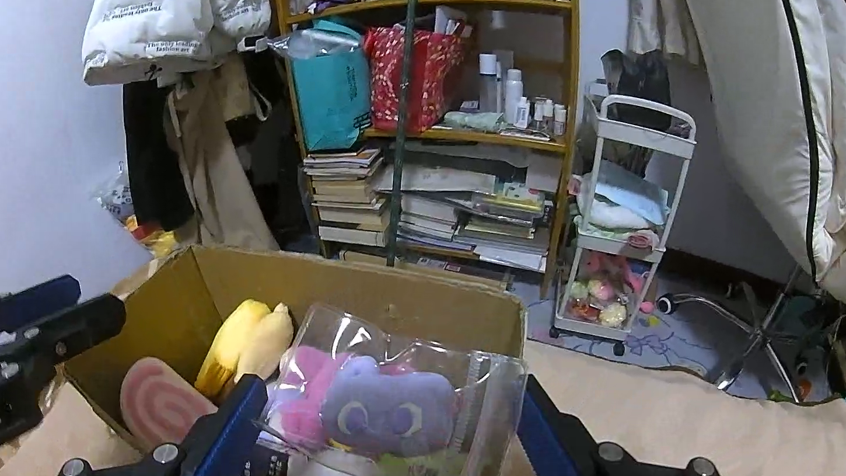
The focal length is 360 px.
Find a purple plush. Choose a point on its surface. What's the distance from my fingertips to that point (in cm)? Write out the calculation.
Where the fingertips would meet: at (390, 381), depth ~ 12.9 cm
Purple plush: at (375, 412), depth ~ 10.2 cm
Ahead = object depth - fingertip depth = 10.2 - 12.9 = -2.7 cm
Right of the fingertips ~ -0.5 cm
Down from the fingertips ~ 0.2 cm
Total distance = sqrt(ahead**2 + right**2 + down**2) = sqrt((-2.7)**2 + (-0.5)**2 + 0.2**2) = 2.8 cm
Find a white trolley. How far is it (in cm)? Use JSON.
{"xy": [670, 143], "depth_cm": 44.5}
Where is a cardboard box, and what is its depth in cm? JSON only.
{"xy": [177, 309], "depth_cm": 24.7}
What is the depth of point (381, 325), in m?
0.228
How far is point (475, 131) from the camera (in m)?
0.753
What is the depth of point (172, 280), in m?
0.239
